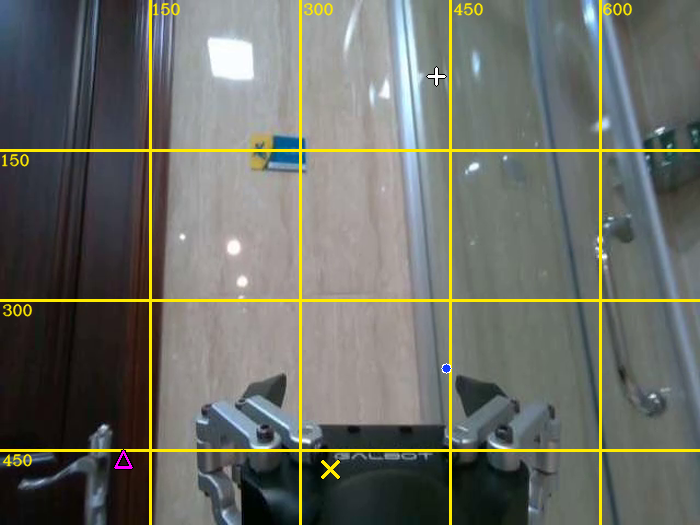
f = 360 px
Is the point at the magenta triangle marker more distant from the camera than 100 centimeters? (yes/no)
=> no
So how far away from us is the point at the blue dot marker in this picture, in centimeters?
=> 69.4
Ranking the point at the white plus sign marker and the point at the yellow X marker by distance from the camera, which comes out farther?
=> point at the white plus sign marker
